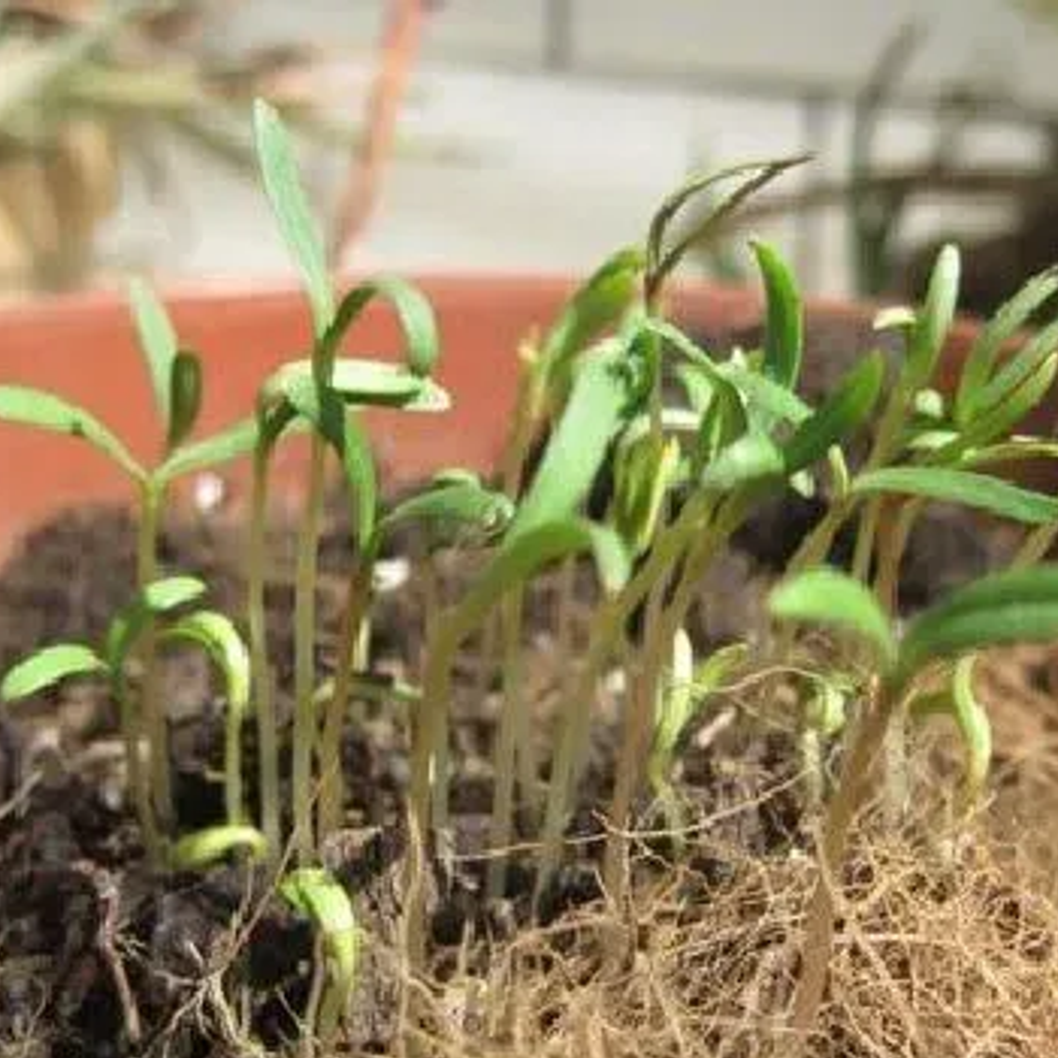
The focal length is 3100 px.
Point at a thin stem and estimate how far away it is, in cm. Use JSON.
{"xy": [648, 705], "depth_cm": 19.6}
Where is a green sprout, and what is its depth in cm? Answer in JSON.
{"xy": [327, 439], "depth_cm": 19.0}
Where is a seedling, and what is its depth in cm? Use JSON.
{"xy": [908, 660], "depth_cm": 16.8}
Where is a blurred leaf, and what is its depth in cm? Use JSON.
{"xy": [294, 213], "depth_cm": 19.7}
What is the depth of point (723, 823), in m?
0.203
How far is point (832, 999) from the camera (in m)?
0.194
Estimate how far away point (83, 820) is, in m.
0.228
